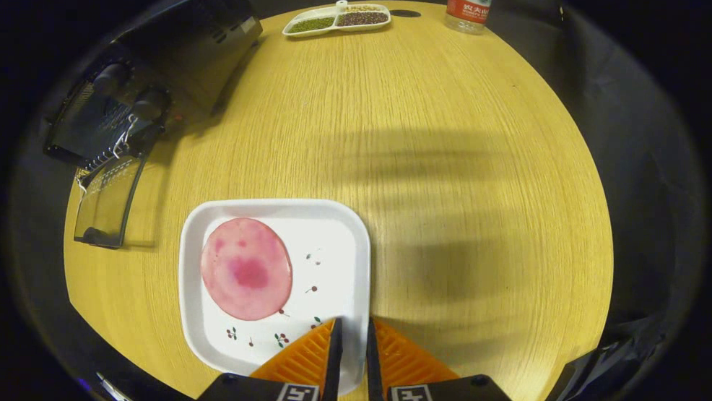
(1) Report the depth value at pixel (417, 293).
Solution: 13.8 cm
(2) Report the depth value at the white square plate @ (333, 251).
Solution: 15.6 cm
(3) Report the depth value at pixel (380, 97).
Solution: 19.8 cm
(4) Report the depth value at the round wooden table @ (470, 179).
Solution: 15.9 cm
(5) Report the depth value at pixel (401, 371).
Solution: 7.5 cm
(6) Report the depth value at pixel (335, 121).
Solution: 19.4 cm
